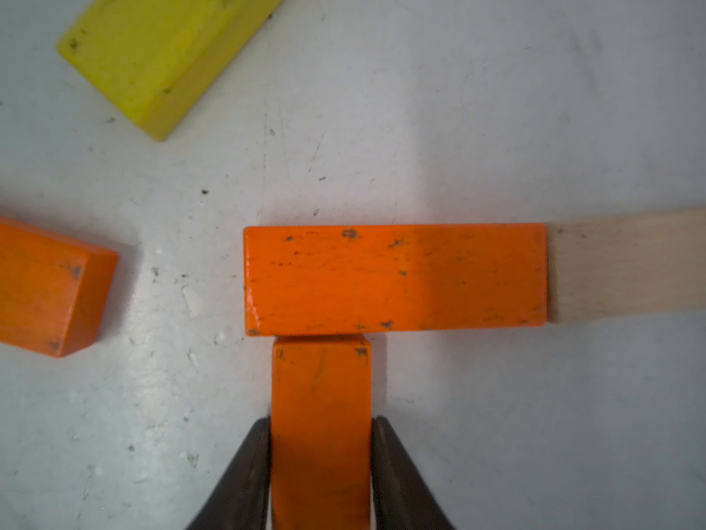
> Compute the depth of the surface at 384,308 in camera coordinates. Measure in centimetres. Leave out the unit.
8.6
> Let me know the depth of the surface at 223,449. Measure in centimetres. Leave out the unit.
9.1
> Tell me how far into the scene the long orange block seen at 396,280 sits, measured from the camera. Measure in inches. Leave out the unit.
3.4
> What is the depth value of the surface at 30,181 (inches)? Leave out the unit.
3.0
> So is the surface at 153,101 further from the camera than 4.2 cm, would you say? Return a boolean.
true
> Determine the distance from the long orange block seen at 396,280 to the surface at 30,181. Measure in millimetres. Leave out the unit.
111
